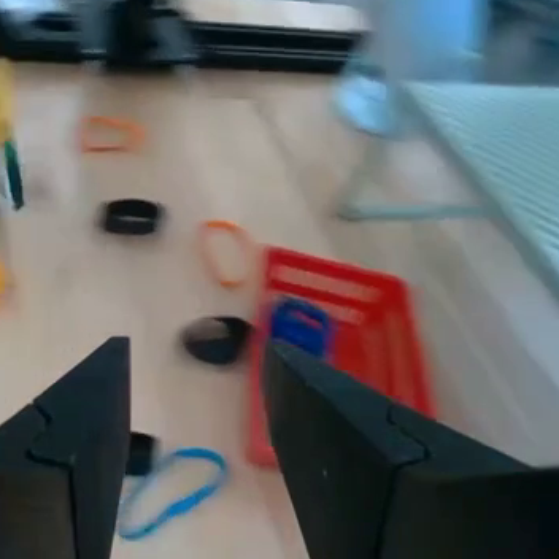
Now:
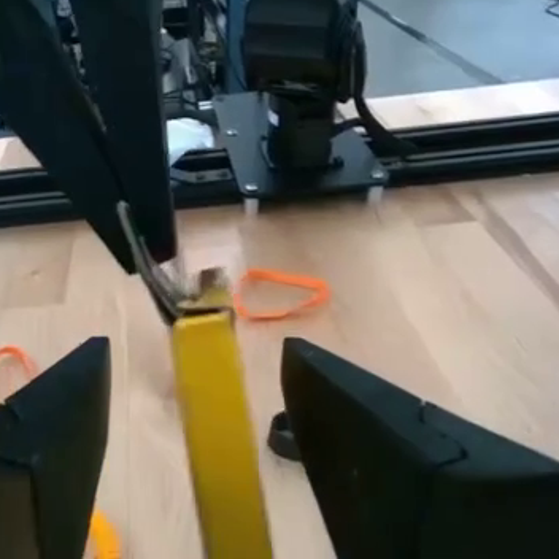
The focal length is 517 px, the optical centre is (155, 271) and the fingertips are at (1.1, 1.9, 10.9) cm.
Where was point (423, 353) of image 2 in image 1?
[200, 180]
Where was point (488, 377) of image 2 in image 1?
[237, 198]
